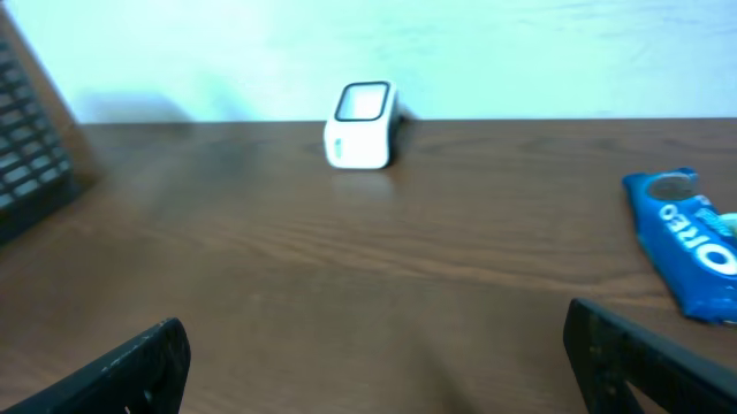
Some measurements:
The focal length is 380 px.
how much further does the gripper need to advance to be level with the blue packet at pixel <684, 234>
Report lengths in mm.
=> 196 millimeters in the pointing direction.
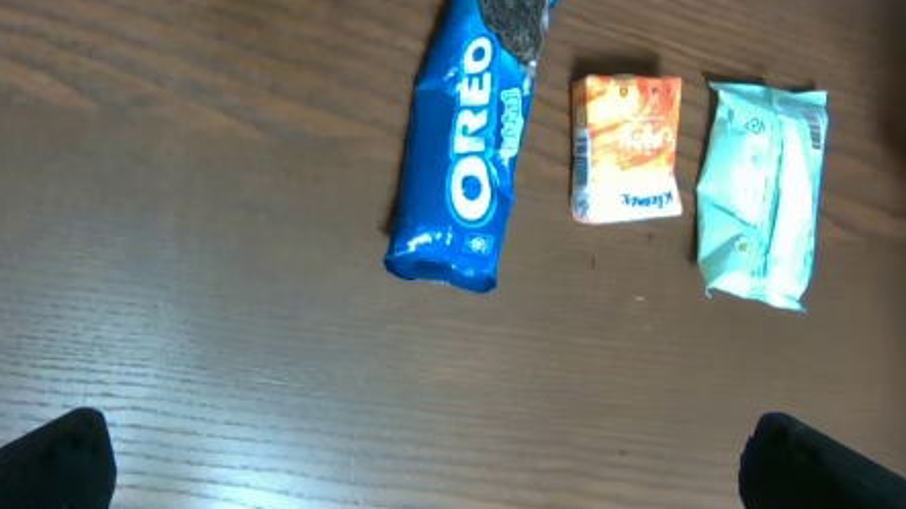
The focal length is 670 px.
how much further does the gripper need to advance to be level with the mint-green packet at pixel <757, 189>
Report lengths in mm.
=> 259 millimeters in the pointing direction.
